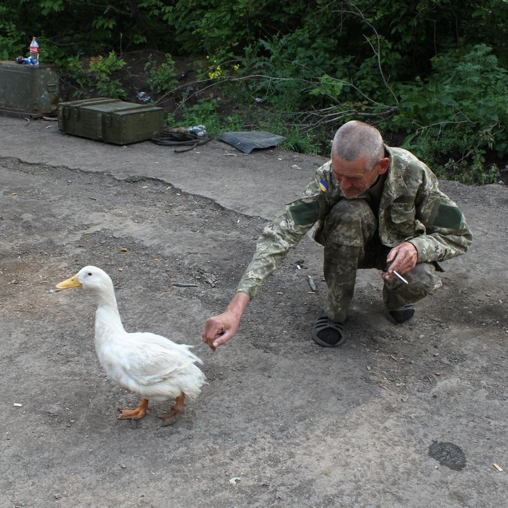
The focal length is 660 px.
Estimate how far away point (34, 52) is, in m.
8.570
